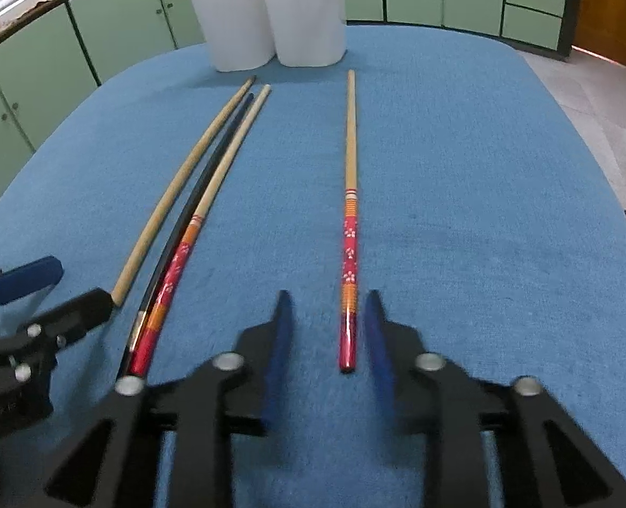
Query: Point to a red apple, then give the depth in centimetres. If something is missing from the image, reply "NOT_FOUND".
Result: NOT_FOUND
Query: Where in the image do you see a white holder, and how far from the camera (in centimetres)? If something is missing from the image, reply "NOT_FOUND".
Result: (274, 11), 23.2 centimetres
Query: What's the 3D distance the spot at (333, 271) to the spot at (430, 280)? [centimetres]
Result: approx. 4.2 centimetres
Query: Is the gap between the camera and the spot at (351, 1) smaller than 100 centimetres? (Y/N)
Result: N
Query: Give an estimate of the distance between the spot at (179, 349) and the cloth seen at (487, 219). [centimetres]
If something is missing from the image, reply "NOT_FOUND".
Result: approx. 15.6 centimetres
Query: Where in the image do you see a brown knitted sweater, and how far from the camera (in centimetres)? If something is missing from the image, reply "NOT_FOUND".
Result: NOT_FOUND
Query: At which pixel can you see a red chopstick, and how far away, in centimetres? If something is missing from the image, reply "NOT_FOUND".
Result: (348, 267), 13.9 centimetres
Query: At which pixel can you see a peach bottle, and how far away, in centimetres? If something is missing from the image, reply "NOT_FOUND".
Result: NOT_FOUND
